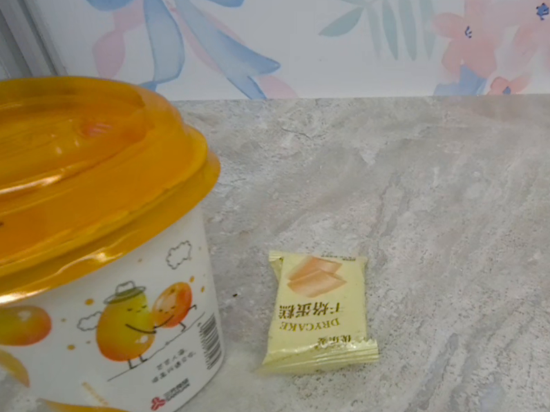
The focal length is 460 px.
which nearer the yellow snack packet located at (x=319, y=312) vs the orange-lidded cup located at (x=29, y=236) = orange-lidded cup
the surface at (x=204, y=32) vs the surface at (x=54, y=244) nearer = surface at (x=54, y=244)
the surface at (x=539, y=157) depth from viewpoint (cm) = 32
range the orange-lidded cup located at (x=29, y=236) to the yellow snack packet located at (x=319, y=312) (cm) = 12
range to the surface at (x=187, y=397) (cm) = 21
estimated depth of the surface at (x=55, y=304) (cm) = 15
camera distance the surface at (x=199, y=61) minus the surface at (x=273, y=341) (cm) = 27
